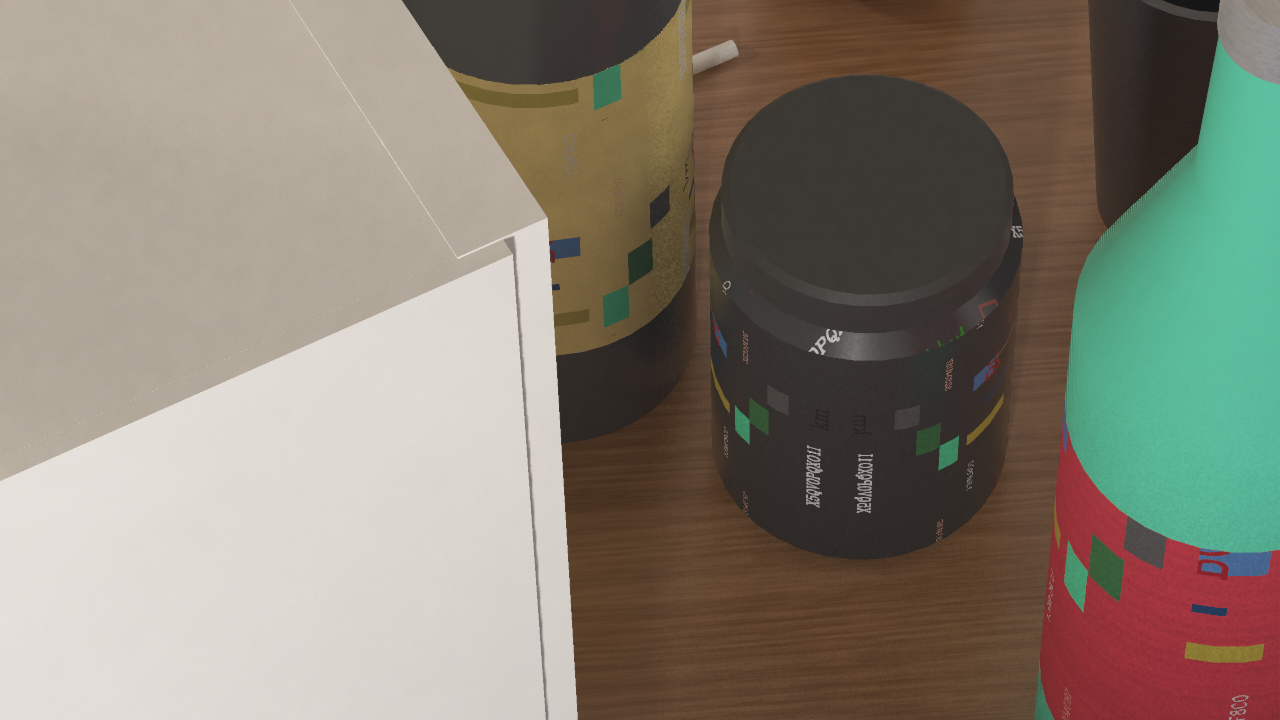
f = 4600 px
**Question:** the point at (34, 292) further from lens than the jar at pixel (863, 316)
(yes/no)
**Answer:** no

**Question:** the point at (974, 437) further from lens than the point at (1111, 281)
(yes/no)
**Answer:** yes

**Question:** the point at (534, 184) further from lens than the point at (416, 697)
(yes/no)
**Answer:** yes

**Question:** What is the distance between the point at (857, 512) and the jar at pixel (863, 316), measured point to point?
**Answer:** I'd say 8 centimeters.

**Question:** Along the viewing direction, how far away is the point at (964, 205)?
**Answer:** Close to 111 centimeters.

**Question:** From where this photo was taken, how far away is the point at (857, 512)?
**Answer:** Estimated at 116 centimeters.

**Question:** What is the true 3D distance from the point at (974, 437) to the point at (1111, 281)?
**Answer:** 17 centimeters or so.

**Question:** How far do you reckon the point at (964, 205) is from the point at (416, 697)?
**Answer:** Roughly 31 centimeters.

